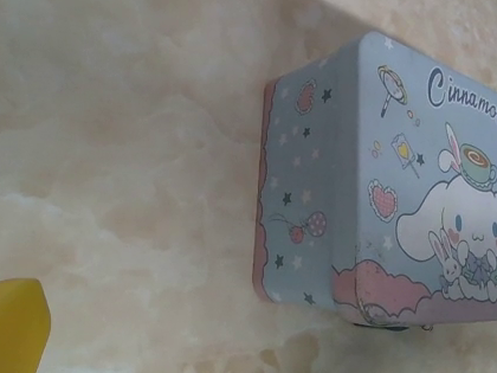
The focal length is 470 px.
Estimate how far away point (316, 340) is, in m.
0.255
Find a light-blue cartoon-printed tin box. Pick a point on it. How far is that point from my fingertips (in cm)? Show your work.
Where the fingertips would meet: pixel (278, 305), depth ~ 9.4 cm
Light-blue cartoon-printed tin box: pixel (425, 167), depth ~ 21.9 cm
Forward = object depth - fingertip depth = 21.9 - 9.4 = 12.5 cm
Right of the fingertips ~ 7.0 cm
Down from the fingertips ~ -1.9 cm
Straight-line distance = sqrt(forward**2 + right**2 + down**2) = sqrt(12.5**2 + 7.0**2 + (-1.9)**2) = 14.5 cm
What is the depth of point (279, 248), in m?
0.225
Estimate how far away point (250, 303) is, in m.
0.235
